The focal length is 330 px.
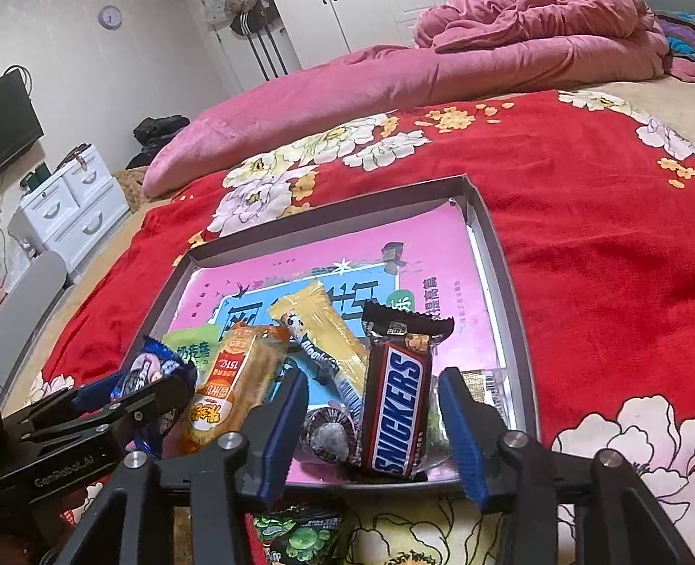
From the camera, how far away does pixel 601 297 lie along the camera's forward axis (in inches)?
6.27

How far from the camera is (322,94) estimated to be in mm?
594

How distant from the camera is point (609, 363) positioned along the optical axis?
13.2 centimetres

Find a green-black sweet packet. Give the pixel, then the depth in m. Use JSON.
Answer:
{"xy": [298, 550], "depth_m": 0.110}

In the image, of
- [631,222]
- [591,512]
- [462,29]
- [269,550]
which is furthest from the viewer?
[462,29]

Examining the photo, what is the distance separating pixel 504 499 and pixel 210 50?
149.19 inches

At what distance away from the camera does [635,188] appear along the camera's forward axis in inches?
7.66

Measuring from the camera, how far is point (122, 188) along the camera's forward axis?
56.89 inches

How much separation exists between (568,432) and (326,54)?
2756 millimetres

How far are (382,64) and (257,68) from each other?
2.950 m

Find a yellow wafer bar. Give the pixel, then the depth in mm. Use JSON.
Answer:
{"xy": [320, 338], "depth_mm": 185}

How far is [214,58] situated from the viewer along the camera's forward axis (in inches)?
104.16

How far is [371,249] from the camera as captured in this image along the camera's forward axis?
275mm

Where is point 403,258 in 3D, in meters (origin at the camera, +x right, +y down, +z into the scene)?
(0.043, -0.018, 0.253)

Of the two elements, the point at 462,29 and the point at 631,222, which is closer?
the point at 631,222

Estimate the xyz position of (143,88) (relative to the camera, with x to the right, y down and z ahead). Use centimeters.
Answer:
(-159.4, -147.7, 187.5)

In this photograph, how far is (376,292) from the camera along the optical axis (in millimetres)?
239

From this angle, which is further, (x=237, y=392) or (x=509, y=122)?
(x=509, y=122)

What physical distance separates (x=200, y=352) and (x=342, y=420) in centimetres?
13.9

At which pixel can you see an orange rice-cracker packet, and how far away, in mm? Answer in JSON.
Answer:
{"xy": [230, 388], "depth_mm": 188}
